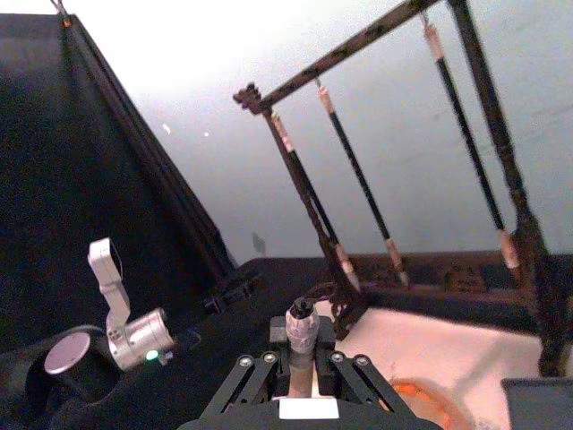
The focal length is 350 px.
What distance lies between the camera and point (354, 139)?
582mm

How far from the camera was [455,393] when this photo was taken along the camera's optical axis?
1.116ft

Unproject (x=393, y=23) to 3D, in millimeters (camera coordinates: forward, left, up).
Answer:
(291, -91, 159)

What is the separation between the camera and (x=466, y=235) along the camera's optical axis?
532 millimetres

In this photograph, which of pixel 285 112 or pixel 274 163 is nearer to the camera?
pixel 285 112

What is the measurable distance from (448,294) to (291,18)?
45.6 cm

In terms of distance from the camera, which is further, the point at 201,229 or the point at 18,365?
the point at 201,229

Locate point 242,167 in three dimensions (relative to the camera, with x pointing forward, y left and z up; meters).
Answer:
(0.854, 0.102, 0.115)

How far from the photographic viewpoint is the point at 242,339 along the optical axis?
0.645m

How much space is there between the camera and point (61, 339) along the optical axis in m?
0.471

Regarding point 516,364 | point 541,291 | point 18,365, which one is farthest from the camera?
point 18,365

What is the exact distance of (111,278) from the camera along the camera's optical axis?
40.6cm

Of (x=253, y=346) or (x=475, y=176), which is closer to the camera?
(x=475, y=176)

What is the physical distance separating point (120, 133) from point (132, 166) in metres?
0.104

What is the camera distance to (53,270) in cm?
91.4

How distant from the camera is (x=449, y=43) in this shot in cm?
41.4

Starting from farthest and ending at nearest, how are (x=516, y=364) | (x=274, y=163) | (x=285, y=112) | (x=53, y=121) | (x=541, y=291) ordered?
(x=53, y=121) → (x=274, y=163) → (x=285, y=112) → (x=516, y=364) → (x=541, y=291)

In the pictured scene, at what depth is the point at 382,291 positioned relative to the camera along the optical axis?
1.520 feet

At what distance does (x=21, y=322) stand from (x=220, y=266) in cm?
53.4

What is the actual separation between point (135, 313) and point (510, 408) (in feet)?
3.176

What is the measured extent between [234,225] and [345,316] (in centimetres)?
59.4

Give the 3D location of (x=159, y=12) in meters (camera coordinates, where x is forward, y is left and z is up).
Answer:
(0.761, 0.271, 0.441)

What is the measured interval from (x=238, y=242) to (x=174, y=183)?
27.3cm
